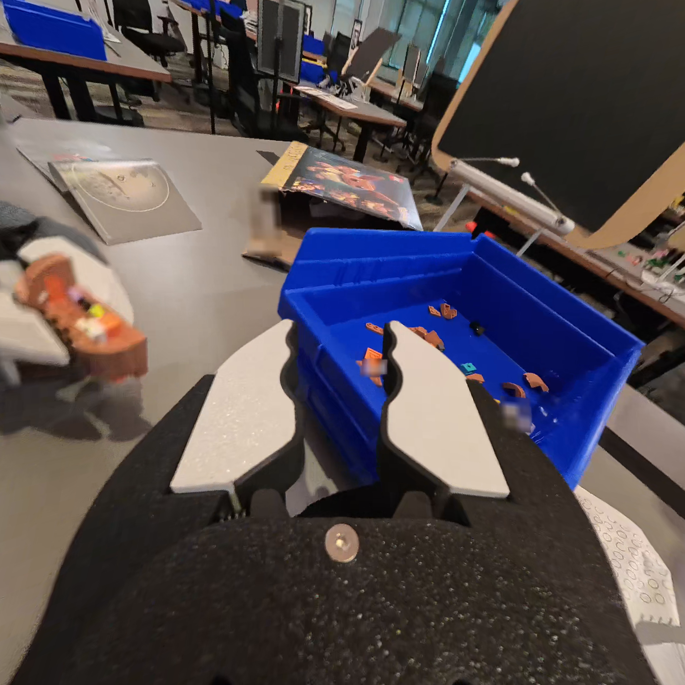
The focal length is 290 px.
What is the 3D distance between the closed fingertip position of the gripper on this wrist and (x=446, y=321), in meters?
0.29

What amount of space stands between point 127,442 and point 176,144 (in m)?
0.68

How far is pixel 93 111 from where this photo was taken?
1.41 meters

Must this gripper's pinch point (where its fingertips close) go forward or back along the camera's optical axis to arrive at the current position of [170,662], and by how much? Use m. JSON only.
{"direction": "back", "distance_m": 0.107}

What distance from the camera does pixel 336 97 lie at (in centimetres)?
223.4

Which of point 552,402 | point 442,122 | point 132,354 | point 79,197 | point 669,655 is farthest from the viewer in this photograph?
point 442,122

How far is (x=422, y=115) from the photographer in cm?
339.8

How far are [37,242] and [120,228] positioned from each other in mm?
248

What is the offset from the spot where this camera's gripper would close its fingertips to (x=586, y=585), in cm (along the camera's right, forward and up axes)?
(4.2, -9.5, -5.0)

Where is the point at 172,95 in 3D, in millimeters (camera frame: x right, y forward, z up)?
(-2096, 3537, 3036)

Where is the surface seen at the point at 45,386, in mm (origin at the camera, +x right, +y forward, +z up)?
(-243, 235, -36)

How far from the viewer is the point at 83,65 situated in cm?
120.6

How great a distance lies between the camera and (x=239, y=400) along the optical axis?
8.3 centimetres

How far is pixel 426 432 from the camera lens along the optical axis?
75mm

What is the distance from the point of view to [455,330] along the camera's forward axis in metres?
0.39

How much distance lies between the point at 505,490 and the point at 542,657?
0.03 meters

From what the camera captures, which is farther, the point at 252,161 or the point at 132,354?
the point at 252,161

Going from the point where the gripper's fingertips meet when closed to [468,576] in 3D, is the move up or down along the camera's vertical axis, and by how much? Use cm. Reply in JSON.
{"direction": "down", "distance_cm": 4.6}

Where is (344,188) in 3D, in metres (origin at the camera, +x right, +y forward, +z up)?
(0.004, 0.491, 0.263)

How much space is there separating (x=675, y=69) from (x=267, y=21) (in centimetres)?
199.8

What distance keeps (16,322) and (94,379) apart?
0.473ft

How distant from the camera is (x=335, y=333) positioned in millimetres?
300

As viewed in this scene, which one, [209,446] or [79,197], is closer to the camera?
[209,446]

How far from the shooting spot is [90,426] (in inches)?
8.85

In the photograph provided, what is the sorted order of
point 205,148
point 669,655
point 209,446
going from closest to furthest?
point 209,446 < point 669,655 < point 205,148

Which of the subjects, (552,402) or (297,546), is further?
(552,402)

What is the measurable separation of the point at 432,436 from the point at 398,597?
3.7 cm
